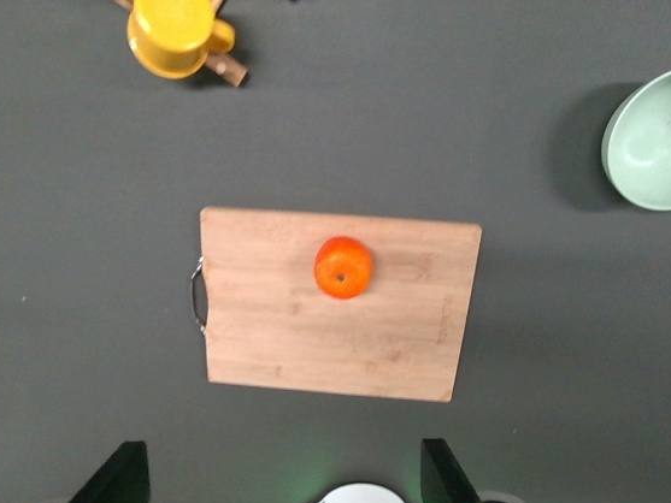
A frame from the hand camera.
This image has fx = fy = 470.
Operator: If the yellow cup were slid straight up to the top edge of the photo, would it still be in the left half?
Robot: yes
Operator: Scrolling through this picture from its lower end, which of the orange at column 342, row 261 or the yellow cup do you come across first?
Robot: the orange
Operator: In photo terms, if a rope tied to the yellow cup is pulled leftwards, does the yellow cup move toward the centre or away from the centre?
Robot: away from the centre
